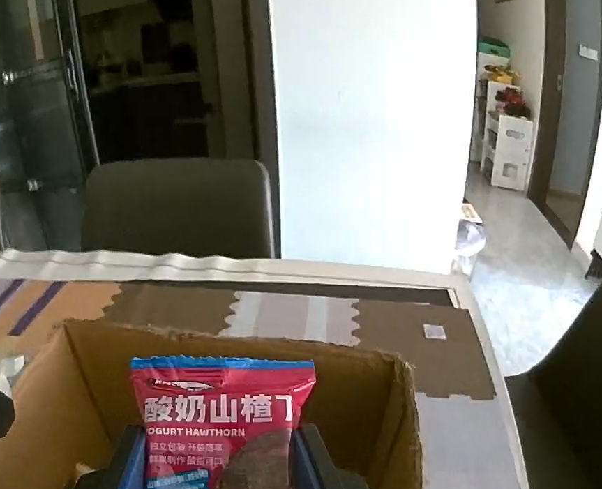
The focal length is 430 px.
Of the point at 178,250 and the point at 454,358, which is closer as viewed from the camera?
the point at 454,358

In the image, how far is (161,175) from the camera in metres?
0.750

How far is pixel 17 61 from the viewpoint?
1360 millimetres

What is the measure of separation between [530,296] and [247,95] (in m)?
1.597

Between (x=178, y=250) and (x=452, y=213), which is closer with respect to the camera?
(x=178, y=250)

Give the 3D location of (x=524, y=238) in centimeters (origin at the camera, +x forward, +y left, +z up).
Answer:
(250.6, -144.4, 9.2)

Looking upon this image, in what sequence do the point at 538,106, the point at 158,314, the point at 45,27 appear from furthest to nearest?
the point at 538,106 → the point at 45,27 → the point at 158,314

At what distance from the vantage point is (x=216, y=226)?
741mm

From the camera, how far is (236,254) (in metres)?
0.741

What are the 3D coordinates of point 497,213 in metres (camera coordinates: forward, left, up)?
(2.823, -1.388, 0.260)

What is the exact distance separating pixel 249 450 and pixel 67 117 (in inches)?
67.94

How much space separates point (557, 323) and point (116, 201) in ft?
6.209

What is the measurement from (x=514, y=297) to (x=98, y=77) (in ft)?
11.483

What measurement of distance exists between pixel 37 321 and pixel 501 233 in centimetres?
263.5

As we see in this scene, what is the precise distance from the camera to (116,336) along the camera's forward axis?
260mm

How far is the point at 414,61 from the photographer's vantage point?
1.157m

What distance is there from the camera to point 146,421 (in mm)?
105

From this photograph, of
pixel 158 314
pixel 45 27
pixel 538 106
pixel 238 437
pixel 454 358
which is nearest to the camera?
pixel 238 437

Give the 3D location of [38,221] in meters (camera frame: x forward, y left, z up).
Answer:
(1.722, 1.190, 0.148)

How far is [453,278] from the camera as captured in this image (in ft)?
2.011

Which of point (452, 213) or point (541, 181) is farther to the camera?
point (541, 181)

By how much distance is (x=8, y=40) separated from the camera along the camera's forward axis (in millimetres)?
1315

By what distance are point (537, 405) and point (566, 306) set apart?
59.29 inches
